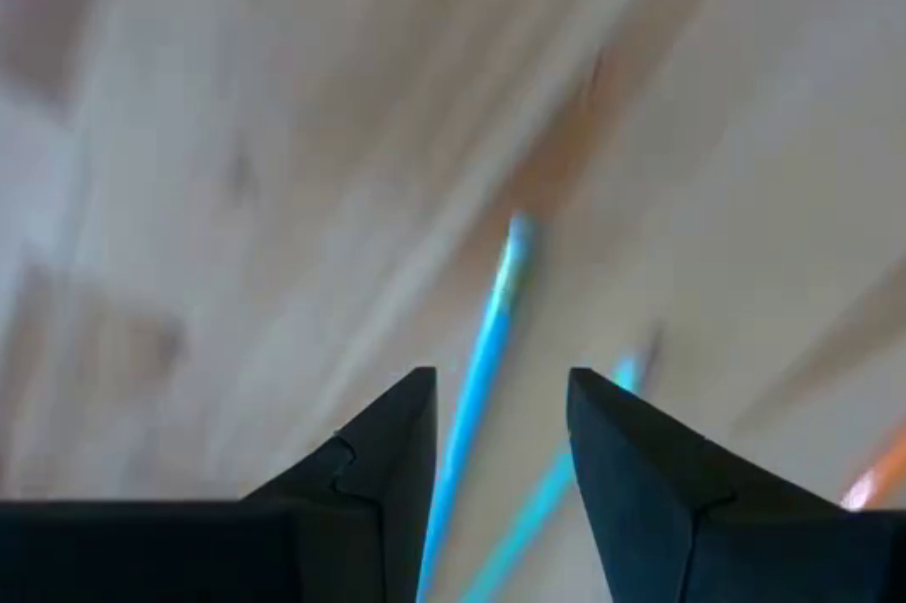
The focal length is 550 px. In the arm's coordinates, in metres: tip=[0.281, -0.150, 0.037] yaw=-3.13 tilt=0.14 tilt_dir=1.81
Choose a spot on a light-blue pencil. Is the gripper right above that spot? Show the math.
Light-blue pencil: pixel (492, 340)
Spot straight below the gripper: (493, 305)
Offset right in the image ≈ 0.000 m
Offset up in the image ≈ -0.011 m
Image right, in the arm's axes = (cos(yaw), sin(yaw)) = (cos(-3.13), sin(-3.13)) = (-1.000, -0.012)
Image up, in the arm's axes = (-sin(yaw), cos(yaw)) = (0.012, -1.000)
Move = offset right × image right + offset up × image up = 0.000 × (-1.000, -0.012) + (-0.011) × (0.012, -1.000) = (0.000, 0.011) m
New position = tip + move = (0.281, -0.150) + (0.000, 0.011) = (0.281, -0.139) m
Length of the move = √(0.000² + 0.011²) = 0.011 m
Lined up (within 0.02 m)? 0.011 < 0.02, so yes
